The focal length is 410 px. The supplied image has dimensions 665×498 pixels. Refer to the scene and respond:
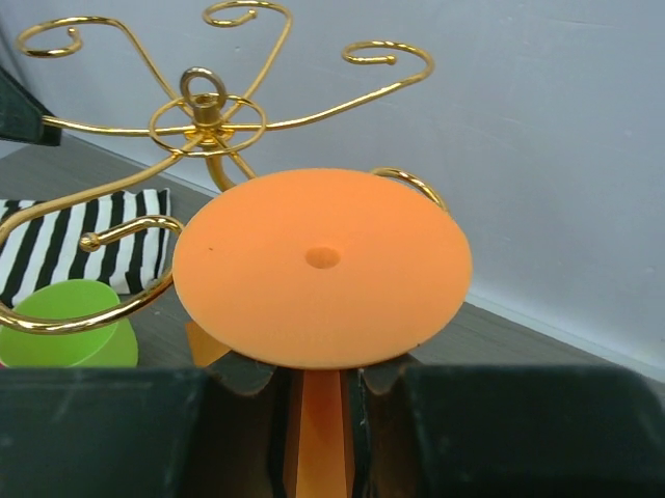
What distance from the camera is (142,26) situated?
0.538 metres

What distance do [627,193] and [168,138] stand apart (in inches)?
24.26

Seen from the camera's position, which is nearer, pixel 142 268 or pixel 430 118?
pixel 430 118

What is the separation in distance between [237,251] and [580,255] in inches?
18.06

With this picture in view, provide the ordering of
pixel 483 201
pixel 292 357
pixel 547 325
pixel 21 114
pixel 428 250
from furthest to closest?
pixel 547 325 → pixel 483 201 → pixel 21 114 → pixel 428 250 → pixel 292 357

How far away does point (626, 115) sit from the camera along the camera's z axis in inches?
13.65

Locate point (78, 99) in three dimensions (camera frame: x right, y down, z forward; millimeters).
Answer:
(-435, -271, 707)

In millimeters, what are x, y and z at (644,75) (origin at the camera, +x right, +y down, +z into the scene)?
(256, -144, 325)

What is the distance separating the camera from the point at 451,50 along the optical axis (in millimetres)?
381

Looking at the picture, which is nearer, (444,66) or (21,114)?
(21,114)

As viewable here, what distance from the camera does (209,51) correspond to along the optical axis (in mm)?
513

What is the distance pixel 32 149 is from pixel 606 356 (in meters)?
0.956

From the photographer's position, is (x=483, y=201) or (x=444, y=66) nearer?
(x=444, y=66)

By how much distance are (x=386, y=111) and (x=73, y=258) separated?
0.447 metres

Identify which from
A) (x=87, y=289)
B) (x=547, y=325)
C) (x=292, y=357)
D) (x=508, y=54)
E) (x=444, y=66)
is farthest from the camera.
(x=547, y=325)

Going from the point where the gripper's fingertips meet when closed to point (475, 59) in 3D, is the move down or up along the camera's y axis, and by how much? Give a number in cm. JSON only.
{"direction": "up", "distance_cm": 19.8}

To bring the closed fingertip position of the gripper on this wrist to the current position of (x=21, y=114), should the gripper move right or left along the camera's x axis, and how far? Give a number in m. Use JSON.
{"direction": "left", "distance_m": 0.123}

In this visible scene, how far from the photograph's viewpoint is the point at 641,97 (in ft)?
1.096

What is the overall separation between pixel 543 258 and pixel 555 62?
0.219m

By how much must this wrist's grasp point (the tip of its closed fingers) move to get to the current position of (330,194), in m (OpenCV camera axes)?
(0.003, -0.036, -0.025)

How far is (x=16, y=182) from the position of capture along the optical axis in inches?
26.07

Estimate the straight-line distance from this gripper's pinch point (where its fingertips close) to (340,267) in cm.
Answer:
5.1

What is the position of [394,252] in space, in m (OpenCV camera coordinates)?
(0.017, 0.000, 0.104)

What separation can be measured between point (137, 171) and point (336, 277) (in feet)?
2.292

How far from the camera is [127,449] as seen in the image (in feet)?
0.100

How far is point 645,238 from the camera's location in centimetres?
40.3

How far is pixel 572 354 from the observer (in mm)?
487
